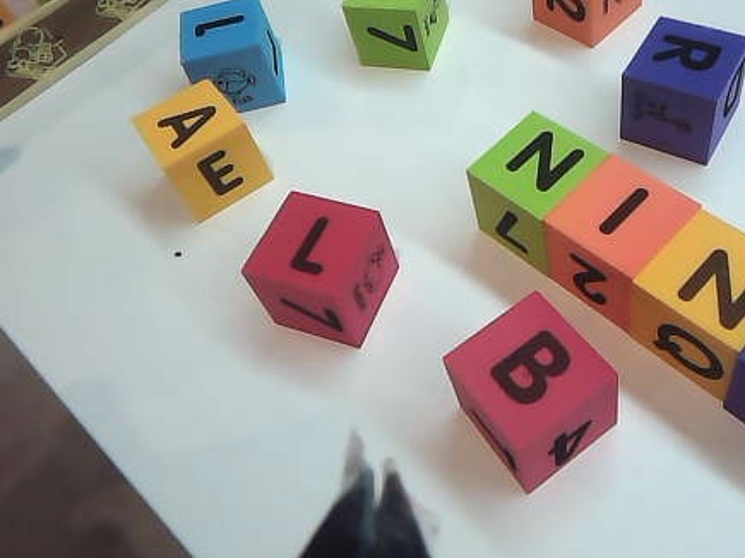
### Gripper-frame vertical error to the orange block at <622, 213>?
Shift 112 mm down.

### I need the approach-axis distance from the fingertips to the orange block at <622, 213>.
Close to 234 mm.

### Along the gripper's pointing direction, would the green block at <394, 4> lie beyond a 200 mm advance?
Yes.

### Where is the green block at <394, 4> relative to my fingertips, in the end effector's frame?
It's 32 mm left, 70 mm down and 399 mm forward in the gripper's frame.

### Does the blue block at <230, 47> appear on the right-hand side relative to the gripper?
No.

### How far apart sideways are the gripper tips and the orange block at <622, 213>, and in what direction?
I'd say 83 mm right.

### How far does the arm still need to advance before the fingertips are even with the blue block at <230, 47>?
I'd say 381 mm.

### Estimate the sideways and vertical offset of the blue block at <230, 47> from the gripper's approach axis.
The sideways and vertical offset from the gripper's axis to the blue block at <230, 47> is 130 mm left and 91 mm down.

